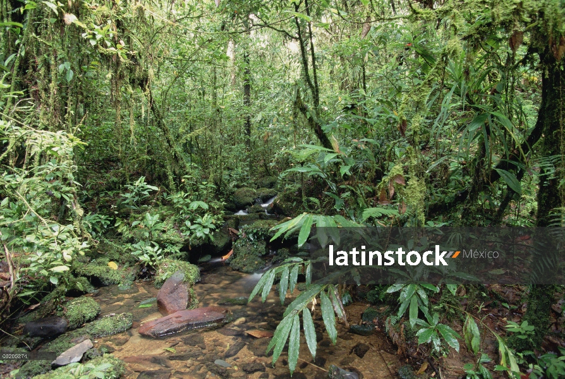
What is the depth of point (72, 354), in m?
2.652
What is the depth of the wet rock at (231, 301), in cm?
396.1
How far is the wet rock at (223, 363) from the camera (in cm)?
277.7
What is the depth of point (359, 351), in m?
2.795
